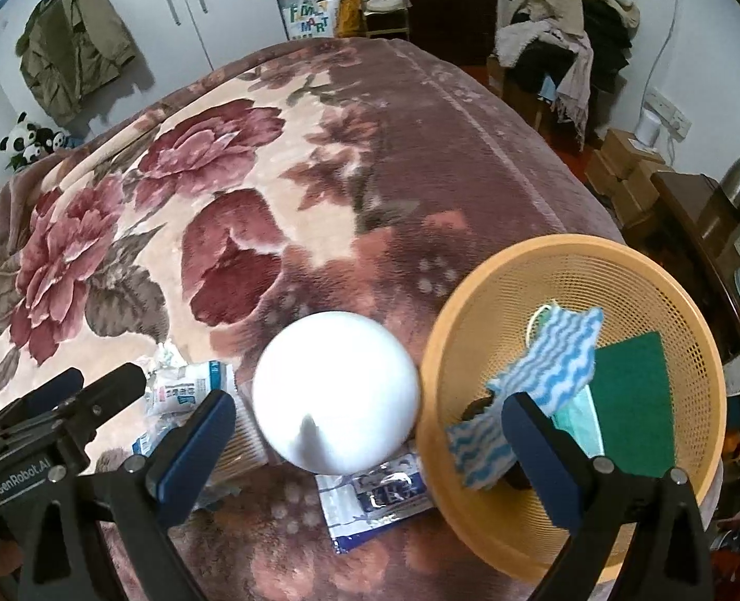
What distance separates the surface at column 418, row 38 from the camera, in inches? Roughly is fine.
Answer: It's about 56 inches away.
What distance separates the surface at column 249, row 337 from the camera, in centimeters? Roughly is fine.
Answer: 34 centimeters, roughly.
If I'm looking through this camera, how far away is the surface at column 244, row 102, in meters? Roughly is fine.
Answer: Looks like 0.67 meters.
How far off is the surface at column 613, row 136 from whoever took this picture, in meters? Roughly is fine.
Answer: The depth is 0.90 meters.
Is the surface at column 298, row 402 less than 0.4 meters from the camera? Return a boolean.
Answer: True
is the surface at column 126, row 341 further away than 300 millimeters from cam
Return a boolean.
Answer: True
